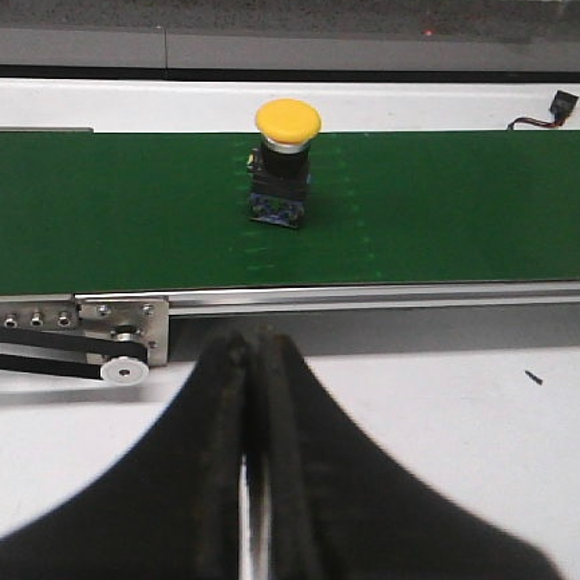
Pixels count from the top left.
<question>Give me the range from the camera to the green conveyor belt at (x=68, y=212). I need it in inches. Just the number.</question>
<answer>16.4</answer>
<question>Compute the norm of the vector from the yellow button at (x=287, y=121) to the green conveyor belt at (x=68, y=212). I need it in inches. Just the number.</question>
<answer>5.9</answer>
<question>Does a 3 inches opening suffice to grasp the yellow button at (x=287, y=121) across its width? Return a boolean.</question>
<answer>true</answer>
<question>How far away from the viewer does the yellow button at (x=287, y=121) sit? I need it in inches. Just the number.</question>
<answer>15.2</answer>
